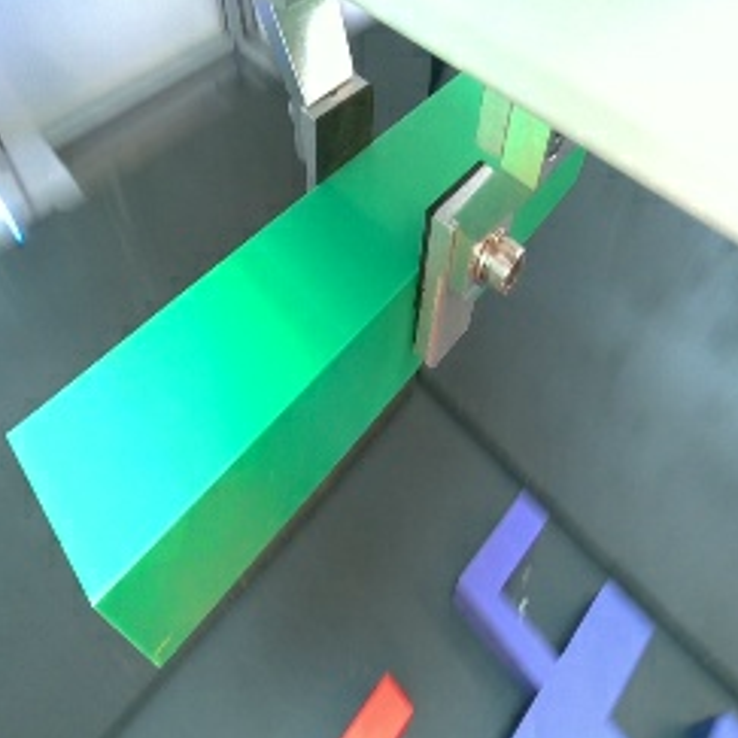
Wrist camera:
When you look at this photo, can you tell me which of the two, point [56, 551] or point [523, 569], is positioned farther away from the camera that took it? point [523, 569]
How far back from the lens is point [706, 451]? 30.0 cm
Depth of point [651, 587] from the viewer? 31.1 cm
